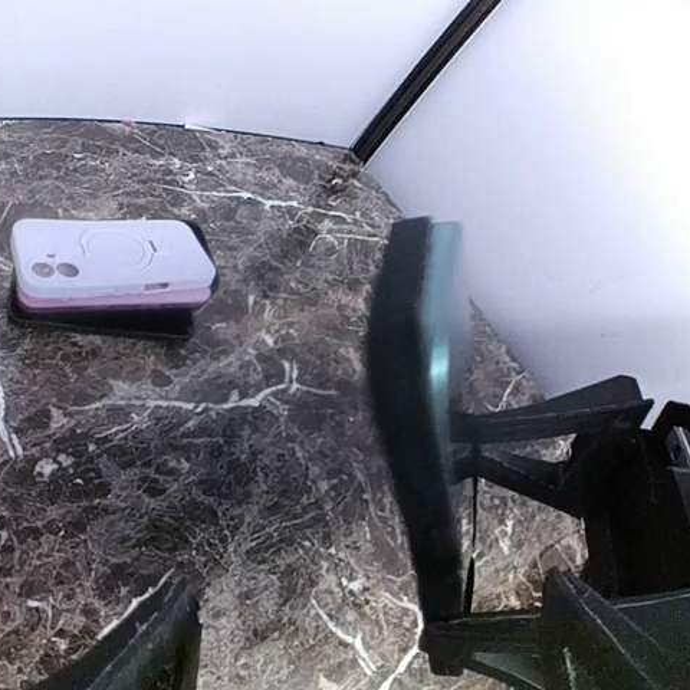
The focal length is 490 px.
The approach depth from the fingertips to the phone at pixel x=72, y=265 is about 22 centimeters.
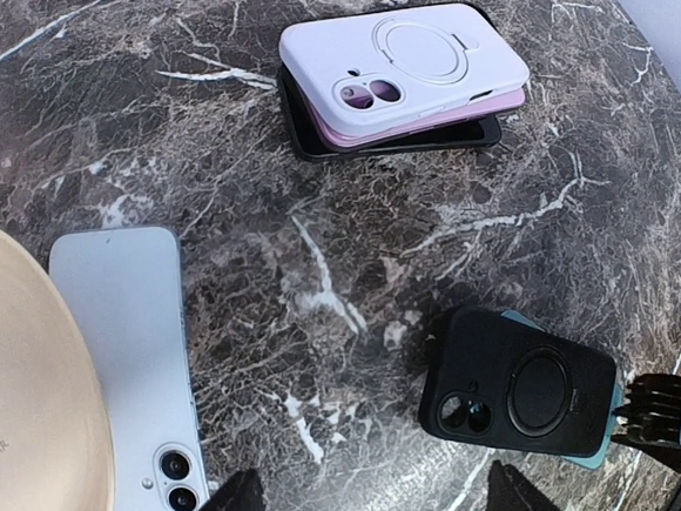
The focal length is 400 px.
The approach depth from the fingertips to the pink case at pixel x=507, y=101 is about 19 centimeters.
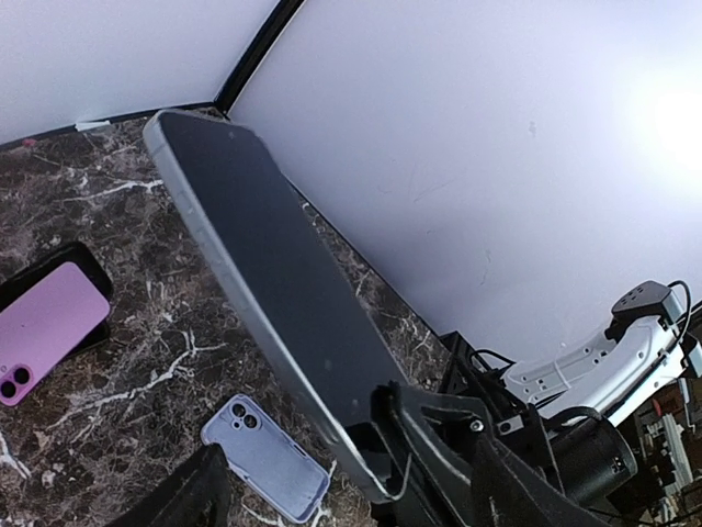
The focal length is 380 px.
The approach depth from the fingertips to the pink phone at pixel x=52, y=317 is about 16 centimeters.
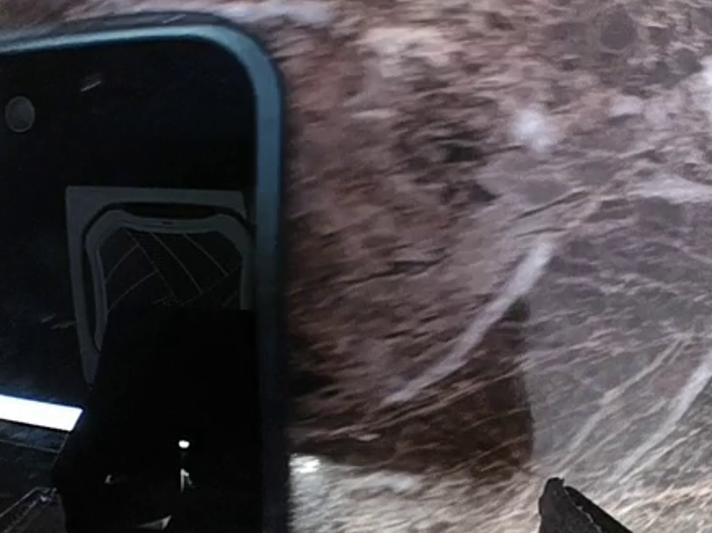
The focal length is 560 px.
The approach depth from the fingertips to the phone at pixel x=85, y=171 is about 3 centimeters.
